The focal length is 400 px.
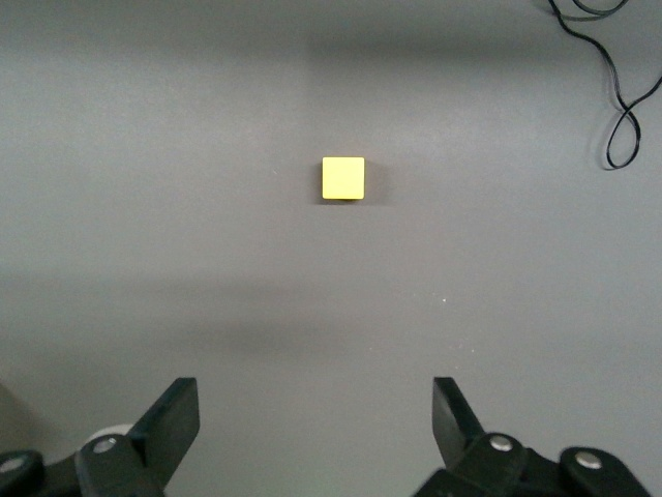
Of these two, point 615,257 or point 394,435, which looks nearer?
point 615,257

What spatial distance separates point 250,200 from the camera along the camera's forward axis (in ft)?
1.78

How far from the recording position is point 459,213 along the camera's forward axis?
1.744 ft

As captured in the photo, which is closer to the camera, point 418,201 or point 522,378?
point 418,201

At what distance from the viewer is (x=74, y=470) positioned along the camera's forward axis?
4.00 inches

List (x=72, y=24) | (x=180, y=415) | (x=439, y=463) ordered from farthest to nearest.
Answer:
(x=439, y=463) → (x=72, y=24) → (x=180, y=415)

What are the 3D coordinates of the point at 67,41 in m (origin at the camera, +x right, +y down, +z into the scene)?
(-0.347, -0.271, 0.517)

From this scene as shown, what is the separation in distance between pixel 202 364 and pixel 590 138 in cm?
61.4

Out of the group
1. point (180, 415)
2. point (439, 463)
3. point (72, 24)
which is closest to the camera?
point (180, 415)

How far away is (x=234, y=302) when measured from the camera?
1.869 ft

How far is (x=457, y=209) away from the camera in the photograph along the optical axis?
1.742ft

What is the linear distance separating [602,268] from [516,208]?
145 mm

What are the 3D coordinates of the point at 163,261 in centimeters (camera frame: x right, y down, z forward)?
(-24.0, 1.6, 56.4)

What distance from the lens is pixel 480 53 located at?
1.624 ft

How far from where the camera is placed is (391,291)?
556mm

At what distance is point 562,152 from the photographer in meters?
0.51

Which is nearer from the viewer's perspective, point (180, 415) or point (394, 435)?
point (180, 415)

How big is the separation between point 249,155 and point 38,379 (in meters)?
0.48

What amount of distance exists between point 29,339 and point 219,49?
1.667 feet

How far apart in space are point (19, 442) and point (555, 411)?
0.83m

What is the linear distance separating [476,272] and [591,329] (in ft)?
0.60

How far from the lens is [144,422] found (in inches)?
4.70

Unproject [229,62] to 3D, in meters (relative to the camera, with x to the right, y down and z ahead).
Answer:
(-0.134, -0.241, 0.512)
